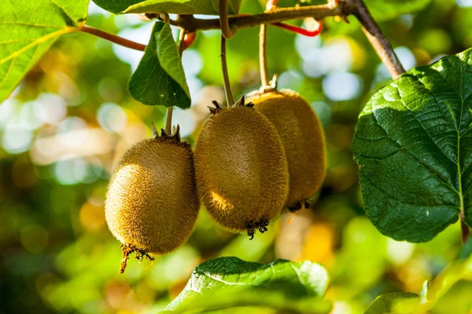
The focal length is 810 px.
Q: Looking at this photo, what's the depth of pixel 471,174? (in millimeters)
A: 398 mm
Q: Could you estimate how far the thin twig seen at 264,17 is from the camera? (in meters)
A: 0.444 m
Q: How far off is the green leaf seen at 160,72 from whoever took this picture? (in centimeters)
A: 41.4 cm
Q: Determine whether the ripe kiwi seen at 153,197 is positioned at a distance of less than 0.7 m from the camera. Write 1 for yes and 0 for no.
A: 1
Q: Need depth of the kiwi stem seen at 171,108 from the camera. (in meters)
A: 0.461 m
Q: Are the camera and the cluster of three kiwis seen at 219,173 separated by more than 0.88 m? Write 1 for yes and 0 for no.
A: 0
